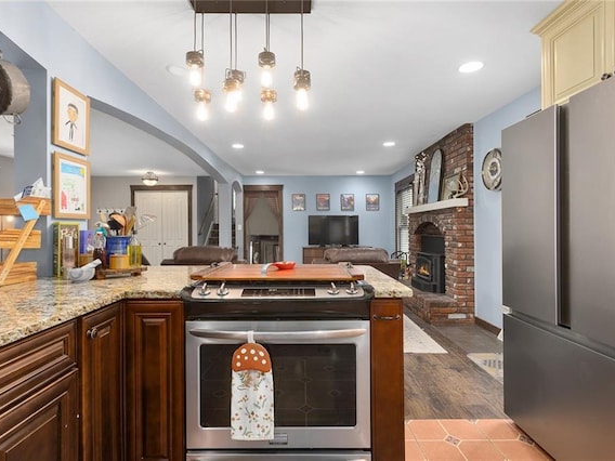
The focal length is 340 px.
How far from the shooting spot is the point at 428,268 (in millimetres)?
5304

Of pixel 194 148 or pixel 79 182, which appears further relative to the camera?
pixel 194 148

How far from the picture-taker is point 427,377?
2.79m

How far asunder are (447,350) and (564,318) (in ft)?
6.40

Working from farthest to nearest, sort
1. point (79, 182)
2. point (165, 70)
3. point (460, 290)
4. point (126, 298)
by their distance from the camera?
point (460, 290) > point (165, 70) > point (79, 182) > point (126, 298)

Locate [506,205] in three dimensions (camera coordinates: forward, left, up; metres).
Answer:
(2.05, -1.18, 0.15)

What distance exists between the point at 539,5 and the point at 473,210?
2696 mm

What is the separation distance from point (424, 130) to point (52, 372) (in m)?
4.54

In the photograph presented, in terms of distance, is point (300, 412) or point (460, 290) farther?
point (460, 290)

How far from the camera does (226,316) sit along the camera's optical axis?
5.07 feet

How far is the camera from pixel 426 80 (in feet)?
9.68

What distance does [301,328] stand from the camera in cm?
154

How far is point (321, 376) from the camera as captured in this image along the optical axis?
1564 millimetres

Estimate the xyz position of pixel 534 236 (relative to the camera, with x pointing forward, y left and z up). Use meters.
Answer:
(1.78, -1.17, -0.03)

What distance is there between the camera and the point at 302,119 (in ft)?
13.2

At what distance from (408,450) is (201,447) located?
1099mm

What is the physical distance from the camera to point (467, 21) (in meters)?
2.10

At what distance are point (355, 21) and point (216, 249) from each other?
323cm

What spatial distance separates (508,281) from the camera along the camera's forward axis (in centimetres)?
203

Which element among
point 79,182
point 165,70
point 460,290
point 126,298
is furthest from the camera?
point 460,290

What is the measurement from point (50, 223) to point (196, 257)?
270 centimetres

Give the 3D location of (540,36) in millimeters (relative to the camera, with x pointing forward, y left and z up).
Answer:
(2158, -1457, 1215)

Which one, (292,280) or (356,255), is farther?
(356,255)
